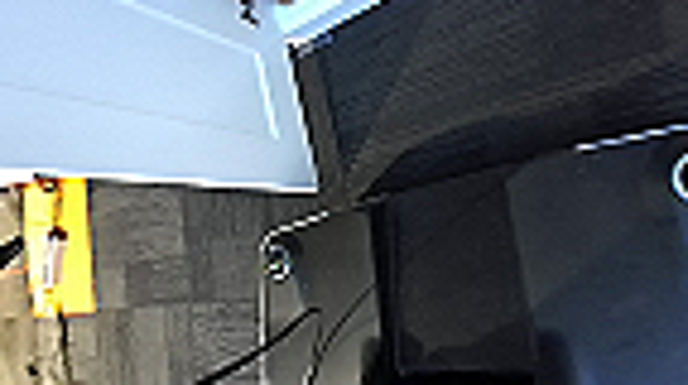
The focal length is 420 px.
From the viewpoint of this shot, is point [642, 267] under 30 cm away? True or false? false
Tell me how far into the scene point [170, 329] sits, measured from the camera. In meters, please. 1.296 m
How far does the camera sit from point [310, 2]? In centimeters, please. 93.1 cm
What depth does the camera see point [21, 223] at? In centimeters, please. 195.3 cm
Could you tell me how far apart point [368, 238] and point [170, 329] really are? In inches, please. 38.6 in
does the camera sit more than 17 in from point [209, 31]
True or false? true
